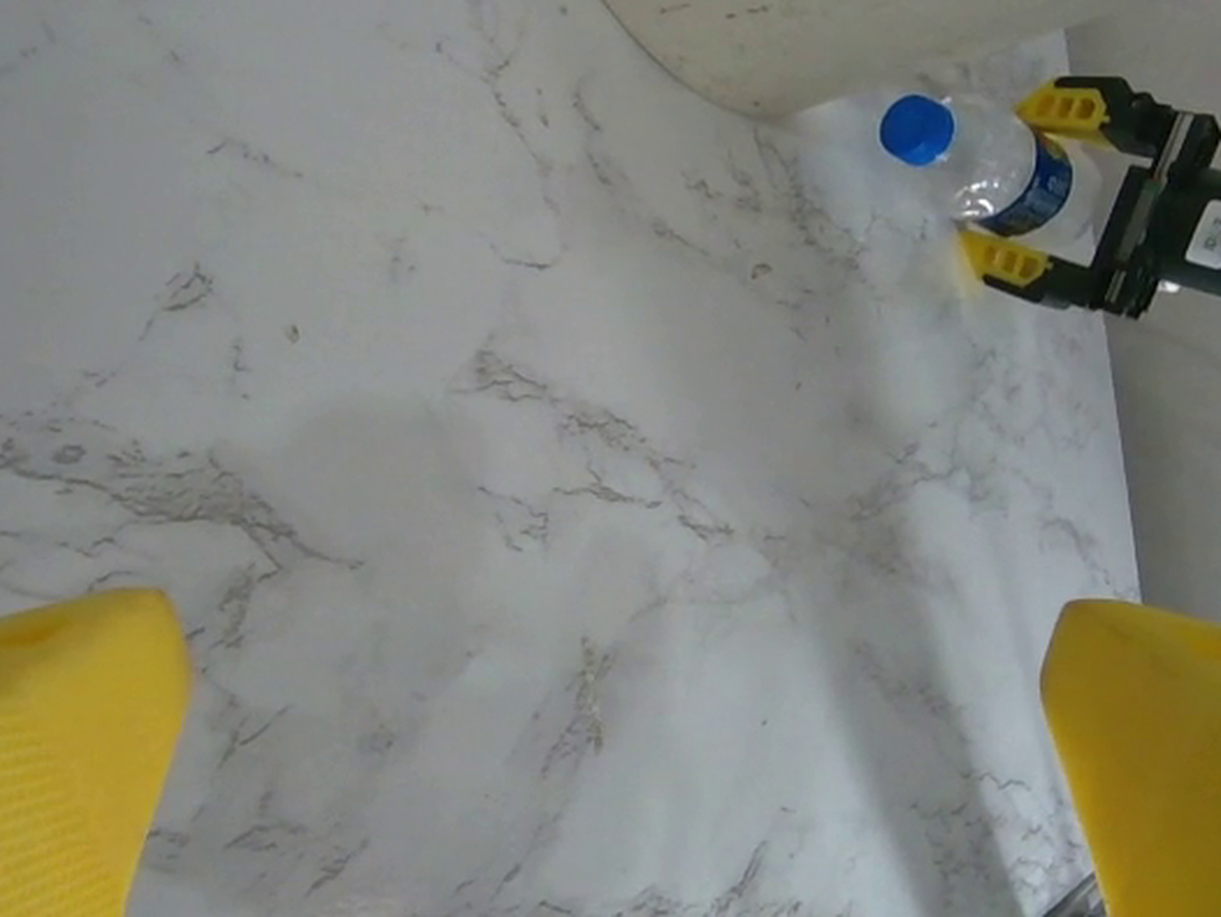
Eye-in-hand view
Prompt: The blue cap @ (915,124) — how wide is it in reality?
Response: About 34 millimeters, judging by the image.

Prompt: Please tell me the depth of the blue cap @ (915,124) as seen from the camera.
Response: 425 millimeters.

